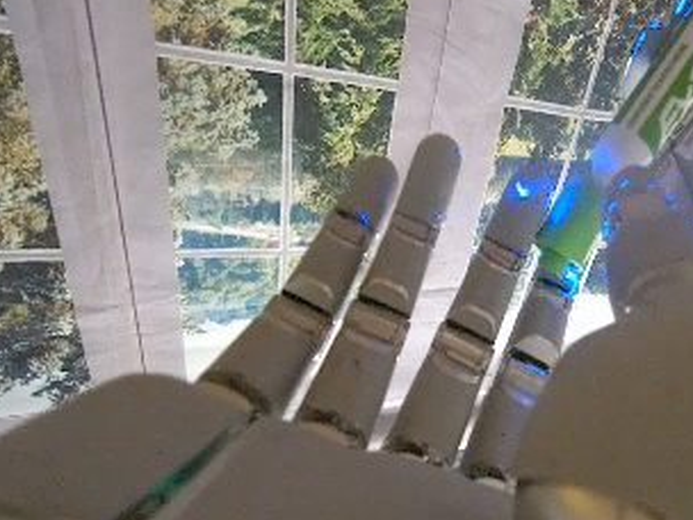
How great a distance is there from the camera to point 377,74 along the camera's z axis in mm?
583

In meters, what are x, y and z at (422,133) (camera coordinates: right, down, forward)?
(0.096, -0.138, 0.627)

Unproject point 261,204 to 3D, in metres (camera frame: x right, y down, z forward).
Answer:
(-0.086, -0.054, 0.624)

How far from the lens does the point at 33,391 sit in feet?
2.20

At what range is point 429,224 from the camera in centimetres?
12.2

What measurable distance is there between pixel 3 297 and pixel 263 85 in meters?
0.33

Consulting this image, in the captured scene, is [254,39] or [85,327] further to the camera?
[85,327]

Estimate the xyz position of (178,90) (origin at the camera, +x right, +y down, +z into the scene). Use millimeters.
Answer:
(-144, -141, 551)

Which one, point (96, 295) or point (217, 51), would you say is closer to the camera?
point (217, 51)

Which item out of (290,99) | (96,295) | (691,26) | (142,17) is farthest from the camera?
(96,295)

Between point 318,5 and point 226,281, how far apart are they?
0.981 feet

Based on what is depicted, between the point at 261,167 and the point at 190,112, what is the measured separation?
79 mm

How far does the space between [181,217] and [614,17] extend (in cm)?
56.0

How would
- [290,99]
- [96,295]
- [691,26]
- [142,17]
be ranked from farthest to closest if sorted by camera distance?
[96,295] → [290,99] → [142,17] → [691,26]

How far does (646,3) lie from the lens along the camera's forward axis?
62.4 cm

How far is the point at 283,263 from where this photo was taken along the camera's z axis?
0.67m

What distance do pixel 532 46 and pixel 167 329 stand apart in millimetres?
536

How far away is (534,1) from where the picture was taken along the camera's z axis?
58.6 centimetres

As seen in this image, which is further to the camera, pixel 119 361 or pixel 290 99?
pixel 119 361

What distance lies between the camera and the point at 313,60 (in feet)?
1.84

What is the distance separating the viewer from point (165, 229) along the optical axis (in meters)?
0.61

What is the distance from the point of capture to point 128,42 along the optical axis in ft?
1.72

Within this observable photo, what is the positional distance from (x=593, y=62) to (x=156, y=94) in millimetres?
505
